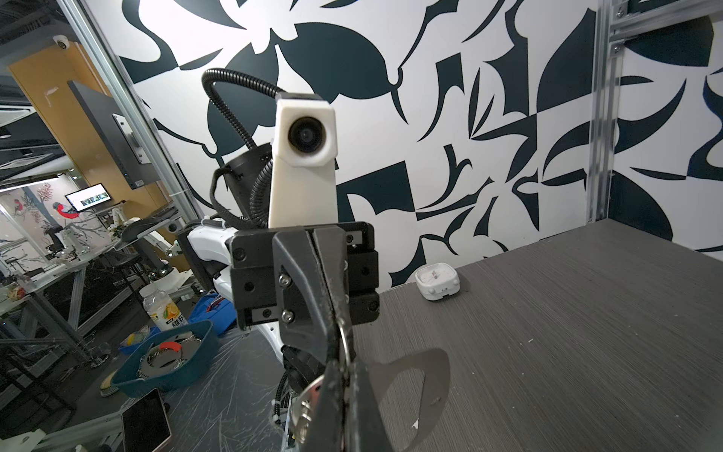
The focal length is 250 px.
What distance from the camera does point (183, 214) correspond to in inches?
25.10

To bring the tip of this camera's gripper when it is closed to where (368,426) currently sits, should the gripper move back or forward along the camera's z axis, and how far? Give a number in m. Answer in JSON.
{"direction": "back", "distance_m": 0.034}

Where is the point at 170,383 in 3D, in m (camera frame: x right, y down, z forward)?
(-0.418, 0.347, 0.608)

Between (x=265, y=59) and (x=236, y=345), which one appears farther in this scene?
(x=236, y=345)

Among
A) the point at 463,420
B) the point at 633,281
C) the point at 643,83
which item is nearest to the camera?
the point at 463,420

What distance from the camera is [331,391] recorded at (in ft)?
0.248

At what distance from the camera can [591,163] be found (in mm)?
655

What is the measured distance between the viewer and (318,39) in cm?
53.5

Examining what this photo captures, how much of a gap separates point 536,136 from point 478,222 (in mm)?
237

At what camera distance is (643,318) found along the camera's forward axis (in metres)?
0.420

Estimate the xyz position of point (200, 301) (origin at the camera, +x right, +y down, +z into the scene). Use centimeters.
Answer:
(-52.6, 24.6, 92.8)

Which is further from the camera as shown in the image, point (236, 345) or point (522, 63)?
point (236, 345)

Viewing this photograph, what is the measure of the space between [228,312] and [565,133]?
1.033m

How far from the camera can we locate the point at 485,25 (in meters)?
0.540

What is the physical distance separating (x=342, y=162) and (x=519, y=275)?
48.7 centimetres

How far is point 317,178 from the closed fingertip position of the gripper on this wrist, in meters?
0.109

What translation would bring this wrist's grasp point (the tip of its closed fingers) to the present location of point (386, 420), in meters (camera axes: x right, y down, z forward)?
(0.069, 0.243, 0.320)

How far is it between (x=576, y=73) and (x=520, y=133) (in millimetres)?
155

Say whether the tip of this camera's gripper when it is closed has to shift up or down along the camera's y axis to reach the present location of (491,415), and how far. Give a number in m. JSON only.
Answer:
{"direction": "down", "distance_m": 0.207}

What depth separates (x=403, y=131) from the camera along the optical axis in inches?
24.07

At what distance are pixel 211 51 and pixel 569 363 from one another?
0.851m

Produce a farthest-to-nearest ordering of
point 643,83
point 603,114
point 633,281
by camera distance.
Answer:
point 603,114, point 643,83, point 633,281

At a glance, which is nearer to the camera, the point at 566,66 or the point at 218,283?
the point at 218,283

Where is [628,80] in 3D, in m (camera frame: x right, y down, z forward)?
(0.614, -0.302, 0.550)

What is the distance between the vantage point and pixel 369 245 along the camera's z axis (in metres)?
0.188

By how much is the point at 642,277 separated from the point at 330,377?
2.300 feet

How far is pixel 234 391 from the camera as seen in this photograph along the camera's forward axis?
56.0 centimetres
